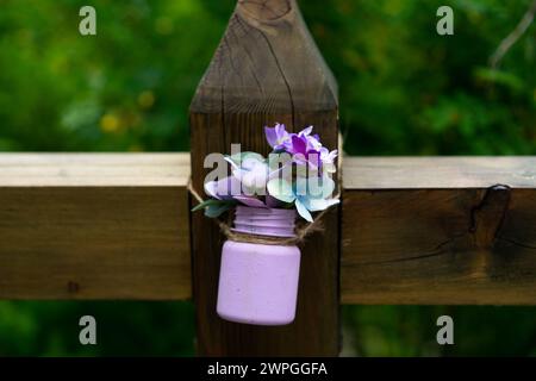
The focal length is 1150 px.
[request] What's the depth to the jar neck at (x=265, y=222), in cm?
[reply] about 81.2 centimeters
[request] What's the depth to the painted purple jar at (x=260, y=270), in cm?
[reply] about 80.3 centimeters
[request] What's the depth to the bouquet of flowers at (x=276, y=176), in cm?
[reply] about 79.8 centimeters
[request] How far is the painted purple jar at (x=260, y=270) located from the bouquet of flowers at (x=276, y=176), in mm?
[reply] about 67 millimeters
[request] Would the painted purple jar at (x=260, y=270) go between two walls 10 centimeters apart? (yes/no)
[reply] yes
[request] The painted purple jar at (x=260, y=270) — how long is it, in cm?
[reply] about 8.1 centimeters
